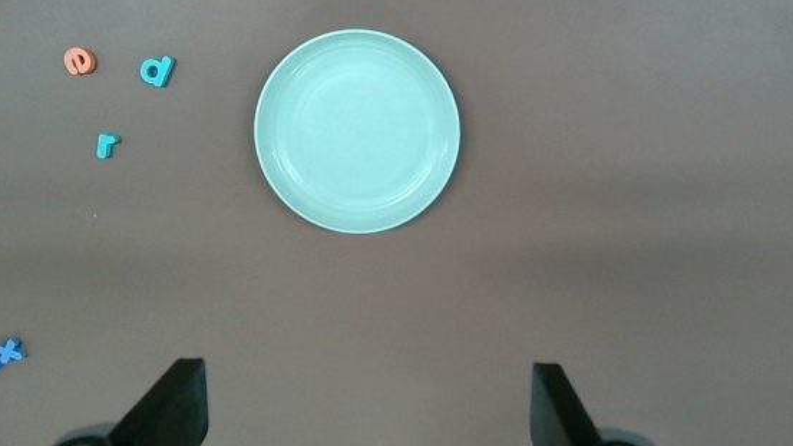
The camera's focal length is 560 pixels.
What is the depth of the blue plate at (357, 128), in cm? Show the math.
Physical size ≈ 19.9 cm
Edge pixels: (254, 131), (459, 131)
Size in pixels = 459 - 254 = 205 px
Depth = focal length * physical size / size in pixels = 560 * 19.9 / 205 = 54.4 cm
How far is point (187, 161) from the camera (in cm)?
56.6
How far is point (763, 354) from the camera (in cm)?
61.2
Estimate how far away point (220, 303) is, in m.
0.595
